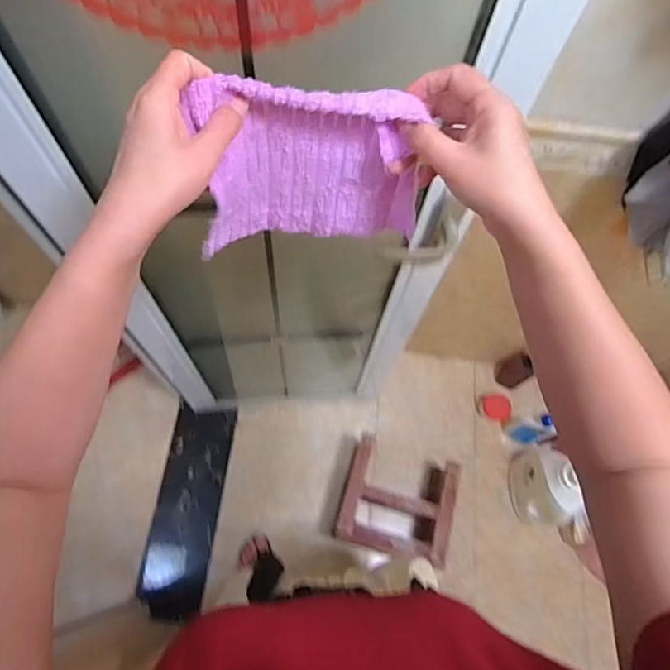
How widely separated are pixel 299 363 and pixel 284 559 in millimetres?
526

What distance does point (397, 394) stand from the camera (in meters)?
1.501

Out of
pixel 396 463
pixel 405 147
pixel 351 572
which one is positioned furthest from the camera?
pixel 396 463

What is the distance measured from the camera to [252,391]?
4.817 ft

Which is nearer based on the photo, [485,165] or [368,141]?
[485,165]

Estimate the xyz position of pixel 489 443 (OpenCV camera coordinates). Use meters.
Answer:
(0.432, 0.305, 1.449)

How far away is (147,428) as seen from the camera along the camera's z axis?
1407 millimetres

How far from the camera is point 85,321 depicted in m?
0.318

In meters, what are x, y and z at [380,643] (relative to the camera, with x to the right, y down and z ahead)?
(0.026, 0.176, 0.295)

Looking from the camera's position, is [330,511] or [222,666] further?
[330,511]

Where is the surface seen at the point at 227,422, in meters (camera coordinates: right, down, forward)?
(-0.307, 0.248, 1.435)

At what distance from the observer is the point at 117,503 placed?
4.348 feet

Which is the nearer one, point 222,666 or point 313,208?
point 222,666

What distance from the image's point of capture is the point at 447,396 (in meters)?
1.510

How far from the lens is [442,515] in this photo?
48.77 inches

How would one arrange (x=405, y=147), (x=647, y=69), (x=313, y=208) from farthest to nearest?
(x=647, y=69)
(x=313, y=208)
(x=405, y=147)

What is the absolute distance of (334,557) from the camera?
131.3cm

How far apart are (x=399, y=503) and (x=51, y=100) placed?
110.2 centimetres

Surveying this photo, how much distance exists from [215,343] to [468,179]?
4.155 feet

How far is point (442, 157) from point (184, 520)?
1224 mm

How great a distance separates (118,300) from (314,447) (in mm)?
1153

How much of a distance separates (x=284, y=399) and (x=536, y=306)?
1147 millimetres

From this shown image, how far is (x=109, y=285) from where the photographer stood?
1.044ft
